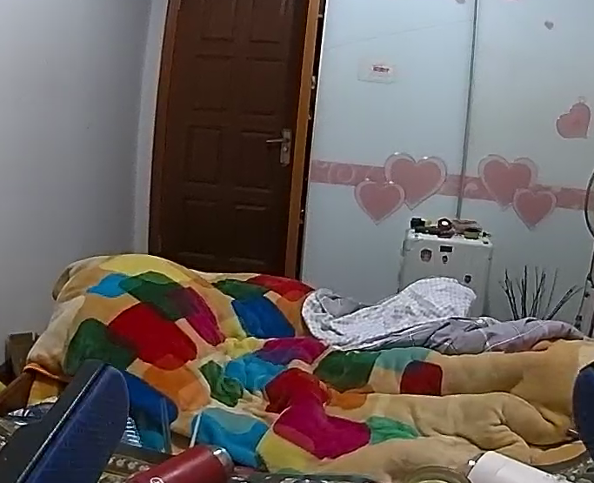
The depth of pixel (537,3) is 84 in.
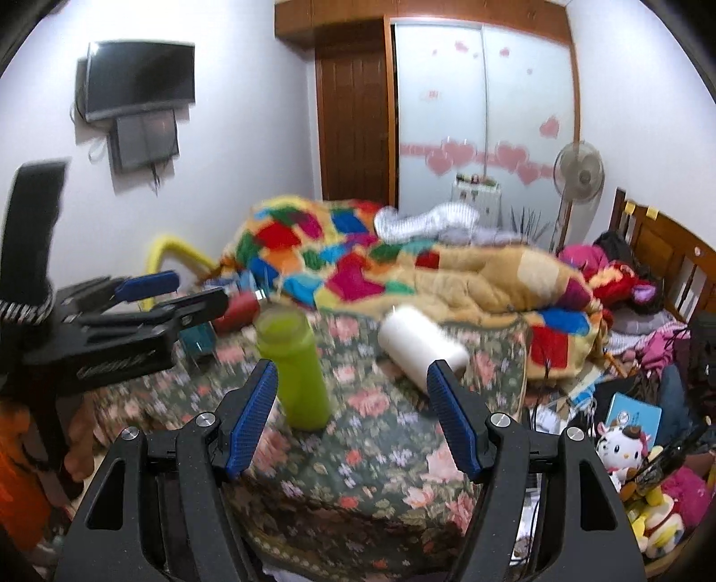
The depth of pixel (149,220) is 45 in.
